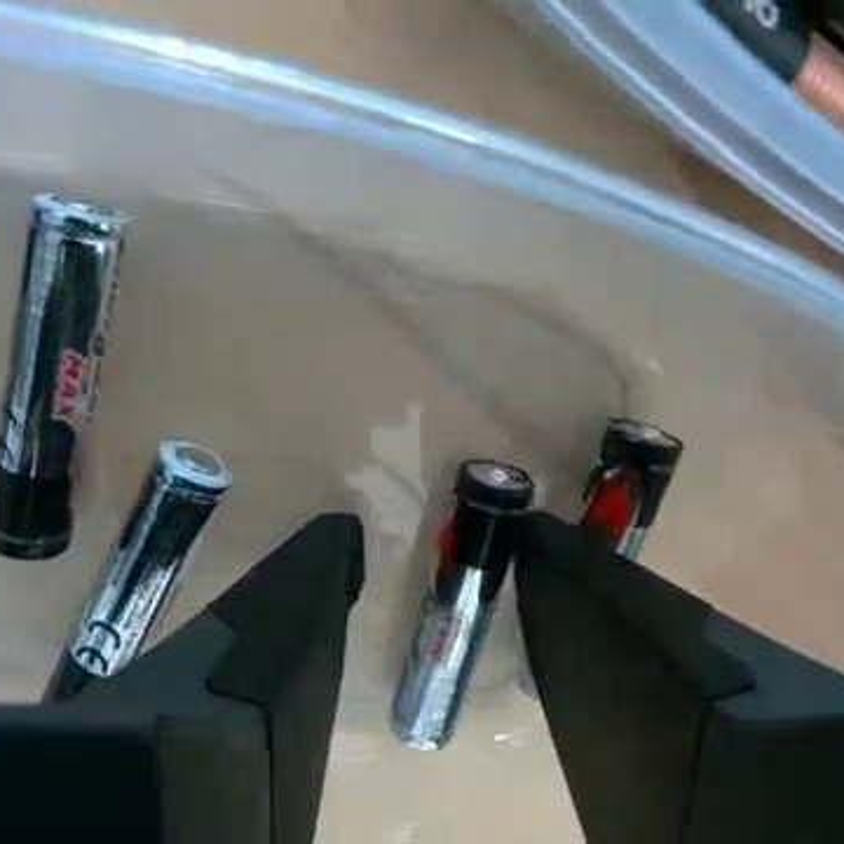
Question: Is the target, the silver cylindrical battery @ (x=186, y=481), left or right of where the fingers are? Reply in plain English.
Answer: left

Question: In this picture, how far from the camera is the silver-and-black battery @ (x=493, y=484)? Reply in plain English.
Answer: Somewhere near 10 cm.

